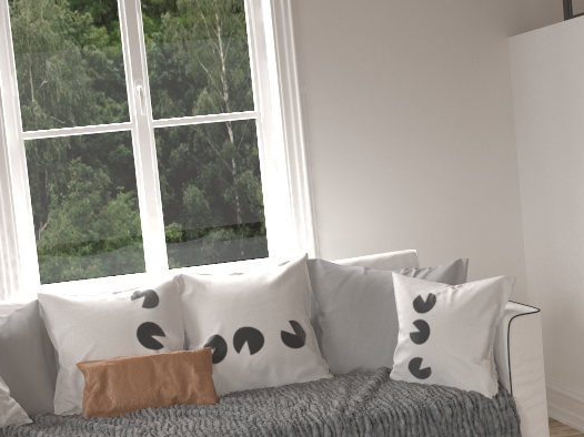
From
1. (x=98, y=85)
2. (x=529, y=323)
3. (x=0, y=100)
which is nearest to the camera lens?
(x=529, y=323)

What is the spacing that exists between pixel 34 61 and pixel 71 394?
1.48 metres

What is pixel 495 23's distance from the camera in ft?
13.3

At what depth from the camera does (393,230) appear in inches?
157

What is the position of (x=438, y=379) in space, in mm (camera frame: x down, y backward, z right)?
(478, -2938, 430)

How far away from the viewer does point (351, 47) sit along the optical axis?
3.90m

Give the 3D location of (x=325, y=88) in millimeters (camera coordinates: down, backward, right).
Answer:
(-511, -3884, 131)

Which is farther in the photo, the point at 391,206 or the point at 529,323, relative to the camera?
the point at 391,206

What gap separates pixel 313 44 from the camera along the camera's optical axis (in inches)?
152

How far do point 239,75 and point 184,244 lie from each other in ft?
2.37

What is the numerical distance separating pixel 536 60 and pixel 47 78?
6.24 feet

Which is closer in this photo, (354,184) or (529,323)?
(529,323)

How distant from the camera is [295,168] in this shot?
12.8 feet

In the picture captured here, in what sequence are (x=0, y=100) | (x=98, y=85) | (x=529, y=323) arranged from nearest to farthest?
(x=529, y=323)
(x=0, y=100)
(x=98, y=85)

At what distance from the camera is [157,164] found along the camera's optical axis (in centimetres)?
393

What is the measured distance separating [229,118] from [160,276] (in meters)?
0.70

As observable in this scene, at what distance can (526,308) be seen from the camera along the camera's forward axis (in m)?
2.91

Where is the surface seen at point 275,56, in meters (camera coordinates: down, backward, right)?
(-0.64, -3.86, -0.06)

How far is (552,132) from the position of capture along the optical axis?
3.81 m

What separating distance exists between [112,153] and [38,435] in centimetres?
148

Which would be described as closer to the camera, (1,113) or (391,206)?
(1,113)

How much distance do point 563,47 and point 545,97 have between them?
230 mm

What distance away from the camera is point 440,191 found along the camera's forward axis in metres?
4.02
